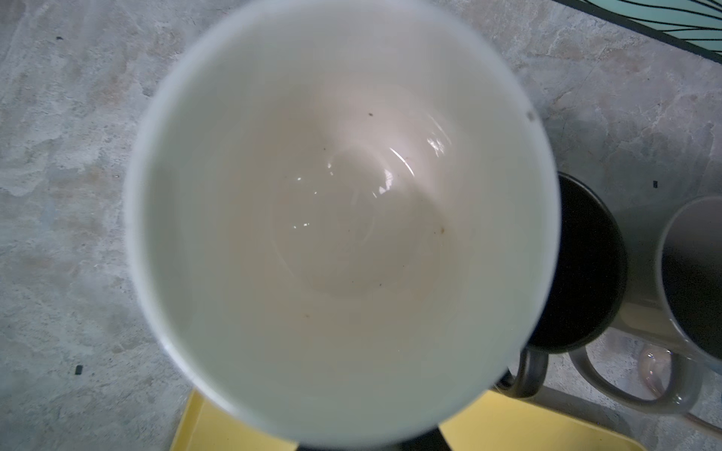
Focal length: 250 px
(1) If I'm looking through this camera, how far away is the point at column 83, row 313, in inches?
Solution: 8.0
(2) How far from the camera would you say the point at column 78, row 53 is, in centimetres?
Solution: 22.7
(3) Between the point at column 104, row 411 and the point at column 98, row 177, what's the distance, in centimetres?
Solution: 17.5
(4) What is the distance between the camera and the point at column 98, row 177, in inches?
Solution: 8.5
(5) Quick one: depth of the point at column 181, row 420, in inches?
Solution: 7.3
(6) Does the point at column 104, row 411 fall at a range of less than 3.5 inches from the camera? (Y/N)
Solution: N.
